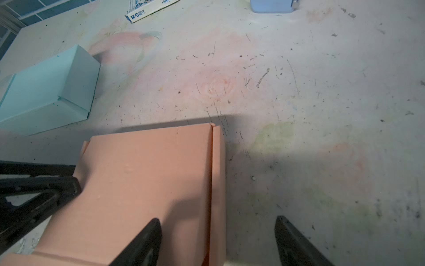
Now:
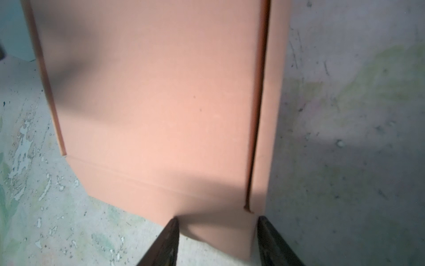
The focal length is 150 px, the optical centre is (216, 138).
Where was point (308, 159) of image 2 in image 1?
[237, 191]
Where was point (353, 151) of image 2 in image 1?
[261, 182]
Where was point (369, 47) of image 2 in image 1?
[259, 123]
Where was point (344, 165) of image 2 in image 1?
[257, 191]
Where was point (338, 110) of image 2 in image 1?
[250, 157]
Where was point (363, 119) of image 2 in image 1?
[263, 162]
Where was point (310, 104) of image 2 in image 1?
[235, 155]
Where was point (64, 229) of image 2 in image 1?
out of view
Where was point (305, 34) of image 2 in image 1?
[228, 116]
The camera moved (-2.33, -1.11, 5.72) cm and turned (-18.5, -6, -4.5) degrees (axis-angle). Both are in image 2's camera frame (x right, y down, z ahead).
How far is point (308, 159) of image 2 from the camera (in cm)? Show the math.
Match in image 1: (237, 191)
Lens distortion: small, but non-square pixels can throw off triangulation
Depth ≈ 9.6 cm
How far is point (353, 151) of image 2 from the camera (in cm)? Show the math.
Match in image 1: (261, 182)
Lens distortion: small
With the camera's turn undone = (261, 182) rotated by (18.5, 6, 4.5) degrees = (275, 137)
Parallax in x = 275 − 353 = -78 px
Pixels from centre = 275 − 216 = 59 px
Depth = (focal length × move right − pixels from centre × move ahead) ÷ parallax = (150 × (-2.33) − 59 × 5.72) ÷ (-78) = (-349.5 − 337.48) ÷ (-78) = -686.98 ÷ (-78) = 8.8 cm
